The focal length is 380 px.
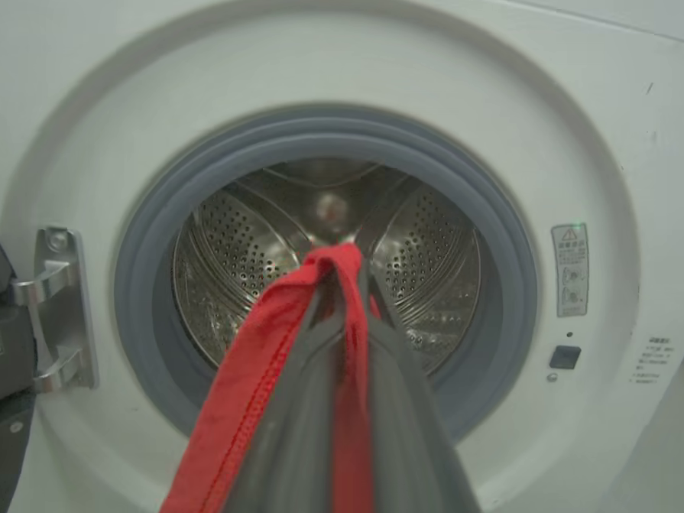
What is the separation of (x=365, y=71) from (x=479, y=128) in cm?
8.5

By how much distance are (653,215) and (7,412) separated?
0.477 meters

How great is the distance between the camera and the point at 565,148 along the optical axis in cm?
25.2

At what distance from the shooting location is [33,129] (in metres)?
0.236

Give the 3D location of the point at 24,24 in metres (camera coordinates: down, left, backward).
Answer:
(-0.135, 0.185, -0.215)

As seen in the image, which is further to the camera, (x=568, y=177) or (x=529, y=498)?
(x=529, y=498)

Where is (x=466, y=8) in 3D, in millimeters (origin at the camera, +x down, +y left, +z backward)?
(-143, -72, -210)

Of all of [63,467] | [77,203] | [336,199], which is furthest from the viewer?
[336,199]

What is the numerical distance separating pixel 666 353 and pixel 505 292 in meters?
0.152

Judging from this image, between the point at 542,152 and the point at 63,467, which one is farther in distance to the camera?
the point at 63,467

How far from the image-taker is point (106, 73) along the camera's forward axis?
0.231m

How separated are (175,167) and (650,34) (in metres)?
0.317

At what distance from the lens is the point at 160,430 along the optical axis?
0.355 m

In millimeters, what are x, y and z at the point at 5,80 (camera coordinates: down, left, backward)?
(-107, 204, -226)

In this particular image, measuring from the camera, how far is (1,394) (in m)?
0.255

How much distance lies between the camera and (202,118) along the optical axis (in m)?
0.251

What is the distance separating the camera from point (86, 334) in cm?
31.0

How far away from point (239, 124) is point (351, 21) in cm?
9.6

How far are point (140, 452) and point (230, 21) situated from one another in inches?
14.89

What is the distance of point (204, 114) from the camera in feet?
0.819

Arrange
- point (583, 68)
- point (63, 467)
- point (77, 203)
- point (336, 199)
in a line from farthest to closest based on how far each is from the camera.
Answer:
point (336, 199) → point (63, 467) → point (77, 203) → point (583, 68)

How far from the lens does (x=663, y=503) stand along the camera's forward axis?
719 mm

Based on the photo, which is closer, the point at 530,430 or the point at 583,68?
the point at 583,68
